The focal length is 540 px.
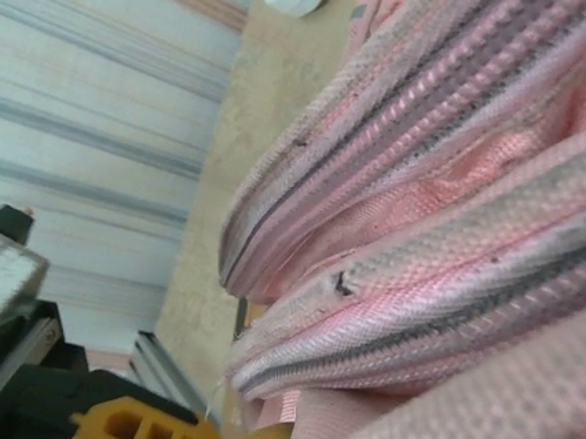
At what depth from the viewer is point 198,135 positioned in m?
0.793

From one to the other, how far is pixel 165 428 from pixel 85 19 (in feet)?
2.159

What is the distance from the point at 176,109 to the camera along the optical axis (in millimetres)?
774

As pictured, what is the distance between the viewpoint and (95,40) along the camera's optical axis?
2.342 ft

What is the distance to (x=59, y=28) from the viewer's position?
69.4cm

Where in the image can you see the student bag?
(494, 267)

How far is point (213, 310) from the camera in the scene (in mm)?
598

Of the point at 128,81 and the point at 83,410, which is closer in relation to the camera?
the point at 83,410

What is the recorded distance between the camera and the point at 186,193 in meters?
0.797

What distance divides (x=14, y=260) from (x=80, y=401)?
0.060 meters

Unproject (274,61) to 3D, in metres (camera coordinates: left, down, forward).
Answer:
(0.021, -0.178, 0.625)

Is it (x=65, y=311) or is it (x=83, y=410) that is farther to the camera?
(x=65, y=311)

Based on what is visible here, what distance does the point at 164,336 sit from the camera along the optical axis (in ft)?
2.328

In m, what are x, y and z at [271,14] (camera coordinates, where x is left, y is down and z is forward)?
(0.025, -0.247, 0.668)

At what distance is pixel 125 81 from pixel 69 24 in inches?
3.65

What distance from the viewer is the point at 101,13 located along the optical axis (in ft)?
2.336

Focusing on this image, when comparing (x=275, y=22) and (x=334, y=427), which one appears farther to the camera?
(x=275, y=22)

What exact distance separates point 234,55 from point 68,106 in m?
0.241
